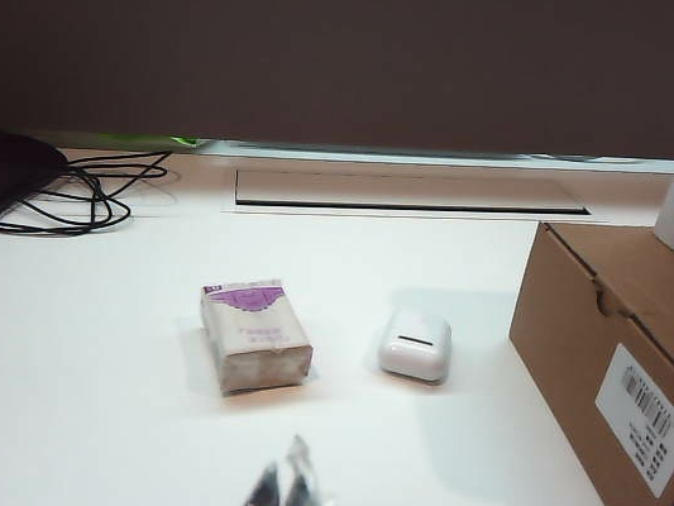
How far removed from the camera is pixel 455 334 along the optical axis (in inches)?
15.47

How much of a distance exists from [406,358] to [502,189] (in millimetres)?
369

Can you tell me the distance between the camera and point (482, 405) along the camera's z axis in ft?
1.092

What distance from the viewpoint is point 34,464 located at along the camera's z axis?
26.8 cm

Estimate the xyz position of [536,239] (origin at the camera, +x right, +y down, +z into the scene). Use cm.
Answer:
(12.2, -0.8, 35.0)

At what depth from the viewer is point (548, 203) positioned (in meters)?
0.626

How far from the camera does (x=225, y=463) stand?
0.918ft

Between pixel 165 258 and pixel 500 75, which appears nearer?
pixel 165 258

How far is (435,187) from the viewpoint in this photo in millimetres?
632

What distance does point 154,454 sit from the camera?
0.919ft

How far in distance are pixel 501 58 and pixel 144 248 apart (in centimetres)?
45.0

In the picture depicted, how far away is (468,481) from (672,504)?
0.293 ft

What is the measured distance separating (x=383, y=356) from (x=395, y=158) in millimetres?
404

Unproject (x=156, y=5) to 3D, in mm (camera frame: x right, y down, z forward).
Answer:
(-188, -257, 607)

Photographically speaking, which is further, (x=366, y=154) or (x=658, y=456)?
(x=366, y=154)

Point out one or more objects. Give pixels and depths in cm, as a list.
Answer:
- small white earbud-style case (416, 344): 33.9 cm
- white-and-purple block (253, 333): 32.4 cm

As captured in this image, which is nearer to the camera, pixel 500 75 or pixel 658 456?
pixel 658 456

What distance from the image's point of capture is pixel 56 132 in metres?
0.664
